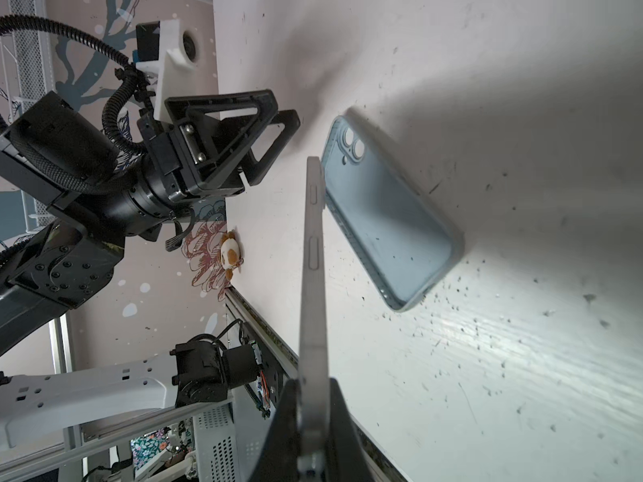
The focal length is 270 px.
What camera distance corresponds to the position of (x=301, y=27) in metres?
0.29

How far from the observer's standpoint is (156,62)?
217mm

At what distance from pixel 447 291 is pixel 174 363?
42.0cm

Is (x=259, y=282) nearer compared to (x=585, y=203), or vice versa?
(x=585, y=203)

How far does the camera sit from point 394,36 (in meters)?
0.19

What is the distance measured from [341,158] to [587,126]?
166mm

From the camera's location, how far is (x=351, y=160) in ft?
0.78

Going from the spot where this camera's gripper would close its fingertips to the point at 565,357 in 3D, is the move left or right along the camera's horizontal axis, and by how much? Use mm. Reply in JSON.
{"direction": "right", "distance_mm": 112}

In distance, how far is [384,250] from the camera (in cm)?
21.3

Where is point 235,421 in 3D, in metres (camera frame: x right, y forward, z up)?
(-0.249, 0.774, -0.485)

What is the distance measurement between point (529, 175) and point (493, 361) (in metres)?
0.09

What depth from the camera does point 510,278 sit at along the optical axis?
0.14 meters

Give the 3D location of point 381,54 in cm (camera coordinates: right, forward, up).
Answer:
(4.3, 19.8, 12.8)

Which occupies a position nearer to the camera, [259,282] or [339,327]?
[339,327]

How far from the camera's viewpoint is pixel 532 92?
0.12m

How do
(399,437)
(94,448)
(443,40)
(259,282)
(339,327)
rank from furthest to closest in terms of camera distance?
(94,448) > (259,282) > (339,327) > (399,437) > (443,40)

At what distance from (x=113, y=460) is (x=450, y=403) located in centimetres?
103.3

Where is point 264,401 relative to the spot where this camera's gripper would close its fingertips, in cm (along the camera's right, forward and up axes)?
(-9.8, 39.2, -22.1)

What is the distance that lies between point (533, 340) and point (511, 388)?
2.9 cm

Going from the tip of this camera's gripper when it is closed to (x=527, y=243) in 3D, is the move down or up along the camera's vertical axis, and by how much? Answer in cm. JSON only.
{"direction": "up", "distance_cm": 4.8}

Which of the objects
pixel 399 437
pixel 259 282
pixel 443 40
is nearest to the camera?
pixel 443 40

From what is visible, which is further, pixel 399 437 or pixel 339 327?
pixel 339 327

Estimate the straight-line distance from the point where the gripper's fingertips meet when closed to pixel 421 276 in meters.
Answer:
0.12

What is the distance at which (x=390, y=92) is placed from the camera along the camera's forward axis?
193mm

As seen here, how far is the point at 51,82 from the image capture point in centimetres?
50.4

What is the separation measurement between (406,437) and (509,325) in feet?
0.41

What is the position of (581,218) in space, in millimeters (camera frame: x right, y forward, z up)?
(107, 115, 9)
